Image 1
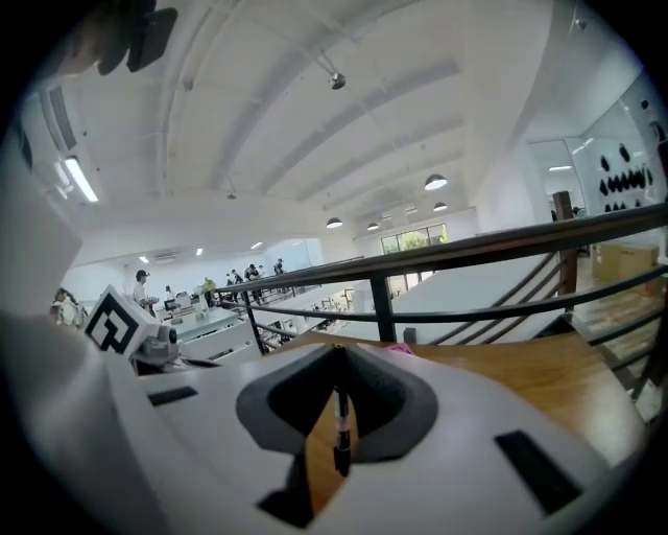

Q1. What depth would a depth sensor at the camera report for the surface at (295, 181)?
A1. 13 ft

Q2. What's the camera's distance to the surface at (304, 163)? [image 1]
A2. 11 ft

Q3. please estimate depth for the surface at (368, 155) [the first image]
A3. 11 ft

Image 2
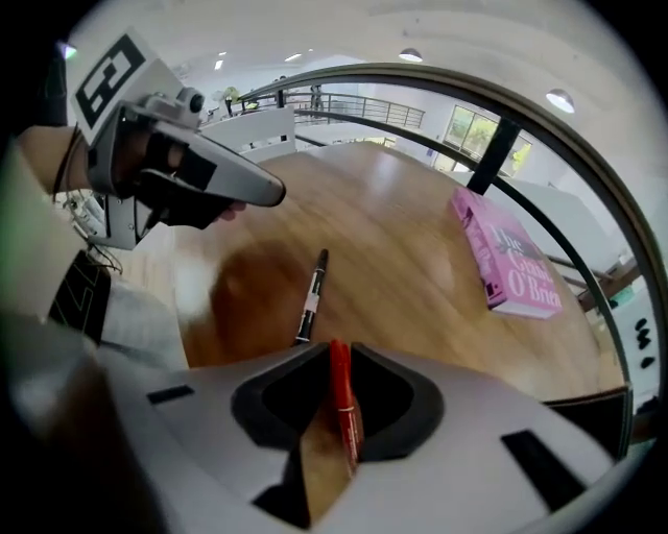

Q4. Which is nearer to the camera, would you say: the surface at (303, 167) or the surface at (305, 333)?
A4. the surface at (305, 333)

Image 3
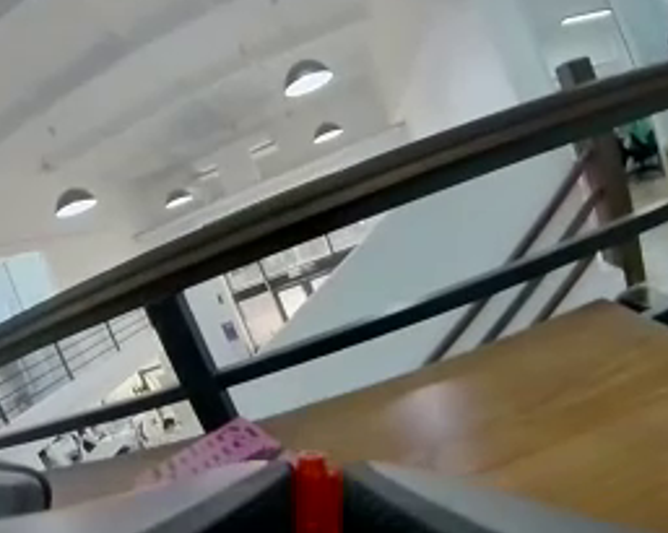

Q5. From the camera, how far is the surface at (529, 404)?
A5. 1 ft

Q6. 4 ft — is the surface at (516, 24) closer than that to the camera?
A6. no

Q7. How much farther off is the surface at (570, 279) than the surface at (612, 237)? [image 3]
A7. 5 ft

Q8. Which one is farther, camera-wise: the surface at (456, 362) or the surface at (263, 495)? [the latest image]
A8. the surface at (456, 362)

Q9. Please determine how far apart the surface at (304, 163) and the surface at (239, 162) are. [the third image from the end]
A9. 5 ft

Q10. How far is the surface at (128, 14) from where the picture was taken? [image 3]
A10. 10 ft

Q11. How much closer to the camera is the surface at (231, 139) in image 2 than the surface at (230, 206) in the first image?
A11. 11 ft

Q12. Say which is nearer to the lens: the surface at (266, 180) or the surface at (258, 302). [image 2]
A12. the surface at (266, 180)

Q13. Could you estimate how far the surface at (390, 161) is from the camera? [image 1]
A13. 12 ft

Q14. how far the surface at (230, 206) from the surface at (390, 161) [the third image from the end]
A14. 15 ft

